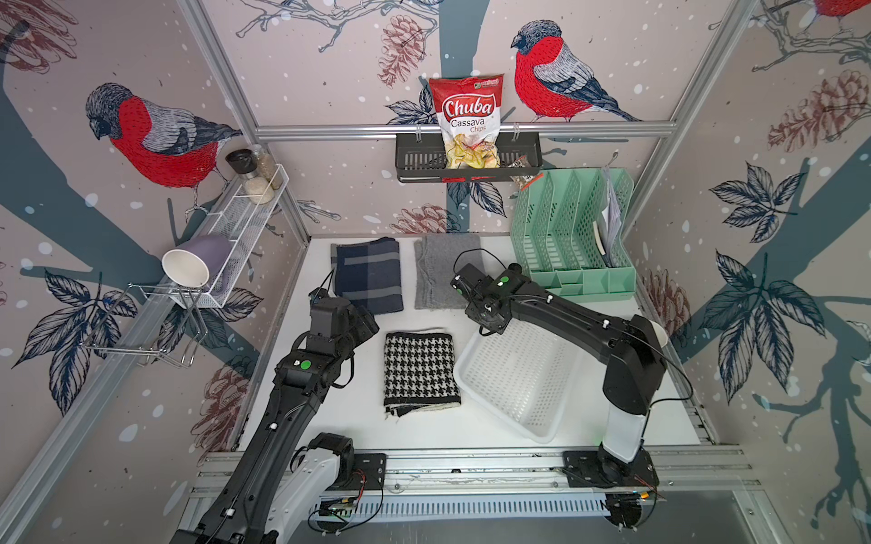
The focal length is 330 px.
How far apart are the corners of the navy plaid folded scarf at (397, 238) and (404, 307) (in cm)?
29.0
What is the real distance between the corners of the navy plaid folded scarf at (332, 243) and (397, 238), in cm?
22.9
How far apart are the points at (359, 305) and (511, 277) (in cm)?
57.2
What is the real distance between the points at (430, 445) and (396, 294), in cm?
44.3
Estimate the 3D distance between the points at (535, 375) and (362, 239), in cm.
75.4
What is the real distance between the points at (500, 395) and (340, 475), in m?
0.399
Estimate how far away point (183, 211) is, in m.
0.736
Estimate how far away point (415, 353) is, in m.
0.889
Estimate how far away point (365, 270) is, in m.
1.114
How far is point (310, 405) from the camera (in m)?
0.492
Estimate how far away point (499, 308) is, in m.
0.610
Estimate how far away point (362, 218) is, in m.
1.233
